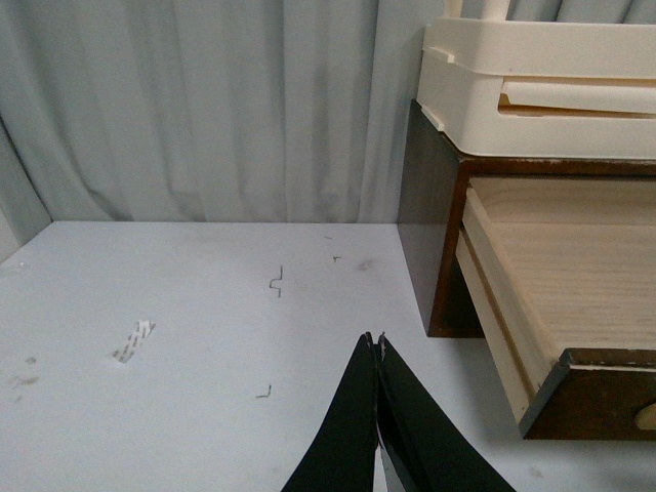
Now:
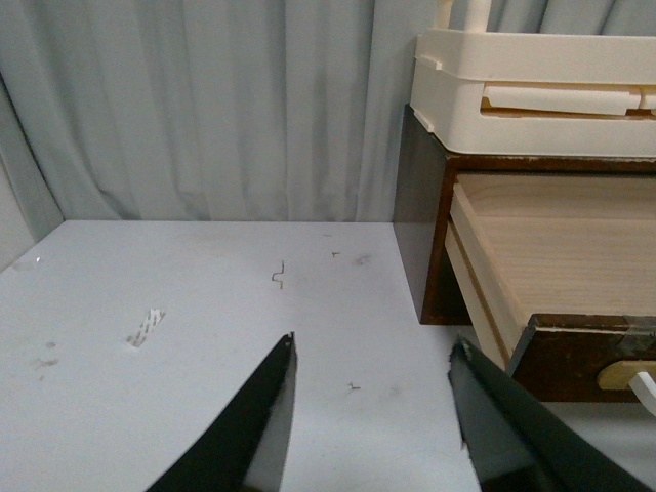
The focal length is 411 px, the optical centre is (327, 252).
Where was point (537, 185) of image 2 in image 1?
[557, 189]
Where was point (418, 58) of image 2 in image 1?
[427, 51]
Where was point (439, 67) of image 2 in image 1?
[451, 59]
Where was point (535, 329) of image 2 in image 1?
[569, 367]
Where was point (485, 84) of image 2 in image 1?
[504, 79]
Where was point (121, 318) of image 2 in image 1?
[108, 329]
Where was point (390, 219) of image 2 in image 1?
[394, 221]
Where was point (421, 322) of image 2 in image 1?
[429, 334]
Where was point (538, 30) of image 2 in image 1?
[557, 20]
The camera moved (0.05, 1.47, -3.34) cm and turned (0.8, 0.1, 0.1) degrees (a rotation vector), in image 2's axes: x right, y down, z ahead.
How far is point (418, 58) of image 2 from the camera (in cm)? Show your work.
Match in image 1: (427, 51)
Lens distortion: small
Corrected for the turn = (427, 51) rotated by (-0.8, -0.1, -0.1) degrees = (425, 58)
Parallax in x = 425 - 418 = 7 px, too small to triangulate
Depth ≈ 53.2 cm
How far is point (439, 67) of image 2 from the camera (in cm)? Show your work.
Match in image 1: (451, 59)
Lens distortion: small
Corrected for the turn = (451, 59) rotated by (-0.8, -0.1, -0.1) degrees = (449, 66)
Parallax in x = 449 - 439 = 10 px
Pixels from centre = 449 - 327 = 122 px
Depth = (focal length * move right - pixels from centre * move ahead) / parallax = (411 * 0.05 - 122 * (-3.34)) / 10 = (20.55 - (-407.48)) / 10 = 428.03 / 10 = 42.8 cm
